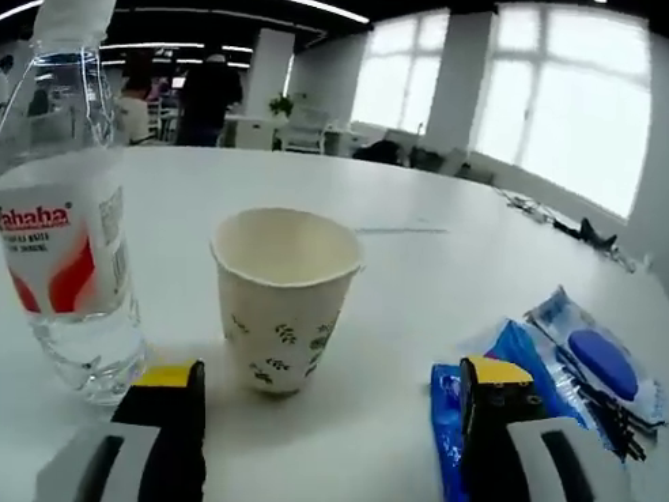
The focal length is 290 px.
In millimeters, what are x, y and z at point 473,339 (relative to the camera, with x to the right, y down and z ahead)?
(114, 73, 209)

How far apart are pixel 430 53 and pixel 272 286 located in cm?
386.1

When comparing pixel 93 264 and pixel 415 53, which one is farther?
pixel 415 53

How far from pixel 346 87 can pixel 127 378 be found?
514.2 cm

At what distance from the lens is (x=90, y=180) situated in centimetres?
6.2

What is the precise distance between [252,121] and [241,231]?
2924 millimetres

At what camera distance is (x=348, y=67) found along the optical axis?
4.269 meters

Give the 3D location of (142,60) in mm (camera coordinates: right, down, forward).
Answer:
(-1817, -1802, 1830)

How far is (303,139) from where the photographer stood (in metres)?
3.025

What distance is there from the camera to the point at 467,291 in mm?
281

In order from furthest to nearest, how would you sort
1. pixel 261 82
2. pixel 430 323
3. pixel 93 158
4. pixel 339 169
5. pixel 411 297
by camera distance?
1. pixel 261 82
2. pixel 339 169
3. pixel 411 297
4. pixel 430 323
5. pixel 93 158

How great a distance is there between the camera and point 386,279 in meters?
0.272

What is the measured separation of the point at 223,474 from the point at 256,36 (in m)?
6.260

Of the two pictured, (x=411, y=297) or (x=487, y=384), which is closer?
(x=487, y=384)

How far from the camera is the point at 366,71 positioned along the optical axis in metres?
3.892

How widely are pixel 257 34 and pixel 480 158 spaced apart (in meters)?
4.779

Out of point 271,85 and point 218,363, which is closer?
point 218,363

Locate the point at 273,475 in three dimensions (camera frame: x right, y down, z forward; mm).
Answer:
(-25, 98, 95)

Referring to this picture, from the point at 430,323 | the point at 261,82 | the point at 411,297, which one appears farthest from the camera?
the point at 261,82

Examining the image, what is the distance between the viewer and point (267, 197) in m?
0.421

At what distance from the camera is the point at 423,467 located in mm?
108

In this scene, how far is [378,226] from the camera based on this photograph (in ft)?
1.314

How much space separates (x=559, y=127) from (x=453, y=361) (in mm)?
2611
